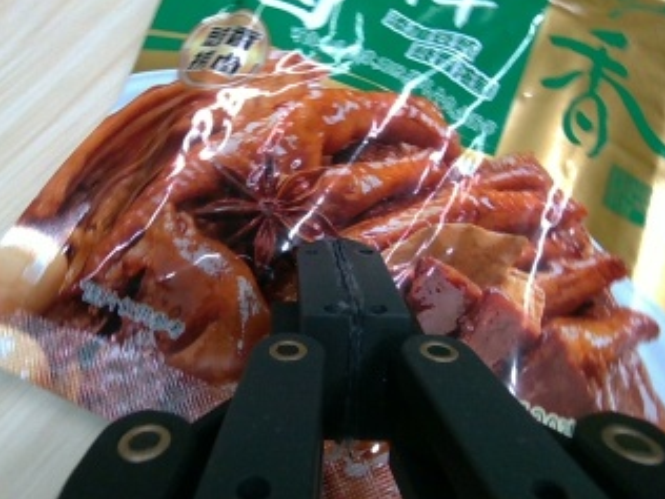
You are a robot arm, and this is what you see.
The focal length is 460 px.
| dist point (516, 281) to the pouch at pixel (354, 154) (inches) | 2.1 |
| range point (421, 26) to point (89, 222) (inches) | 4.7 |
| sensor-to-point (516, 281) distance (inches) | 4.7 |
| closer one (the pouch at pixel (354, 154), point (421, 26)) | pouch at pixel (354, 154) |
| depth to point (89, 222) (inches) | 4.6 |
